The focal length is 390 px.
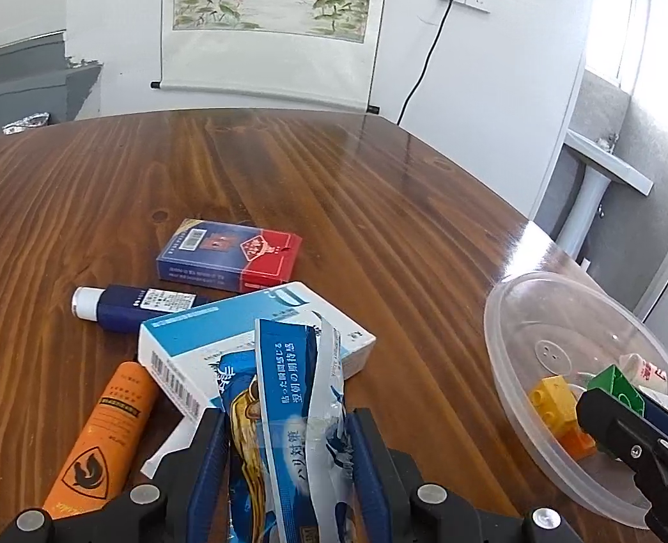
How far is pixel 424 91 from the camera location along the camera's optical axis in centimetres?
112.2

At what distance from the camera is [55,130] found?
52.0cm

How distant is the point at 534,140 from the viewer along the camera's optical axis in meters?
1.145

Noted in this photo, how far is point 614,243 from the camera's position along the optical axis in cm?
176.2

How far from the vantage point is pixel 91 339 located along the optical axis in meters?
0.200

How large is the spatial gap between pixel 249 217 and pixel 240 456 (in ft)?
0.887

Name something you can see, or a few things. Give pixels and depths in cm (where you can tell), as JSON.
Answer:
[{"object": "bowl", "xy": [532, 301], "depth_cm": 29.1}, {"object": "blue-and-red card box", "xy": [229, 252], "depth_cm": 26.1}, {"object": "dark blue tube", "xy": [130, 304], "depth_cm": 20.2}, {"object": "blue-and-white medicine box", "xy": [226, 339], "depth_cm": 17.0}, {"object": "green brick", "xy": [616, 387]}, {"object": "orange tube", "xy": [99, 440], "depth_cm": 13.5}]

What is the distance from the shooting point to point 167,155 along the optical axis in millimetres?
448

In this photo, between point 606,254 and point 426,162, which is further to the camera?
point 606,254

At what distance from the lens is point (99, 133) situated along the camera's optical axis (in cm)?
50.8

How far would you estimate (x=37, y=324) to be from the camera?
0.198 m

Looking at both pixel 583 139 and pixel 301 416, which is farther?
pixel 583 139

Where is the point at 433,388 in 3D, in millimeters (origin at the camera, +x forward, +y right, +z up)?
(223, 61, -68)

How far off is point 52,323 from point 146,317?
7.5 centimetres

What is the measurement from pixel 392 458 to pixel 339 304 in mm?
182

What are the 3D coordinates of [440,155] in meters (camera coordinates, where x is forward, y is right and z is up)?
(0.645, 0.186, 0.203)

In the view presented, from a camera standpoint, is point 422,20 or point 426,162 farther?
point 422,20

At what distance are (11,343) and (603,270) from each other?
239.5 cm
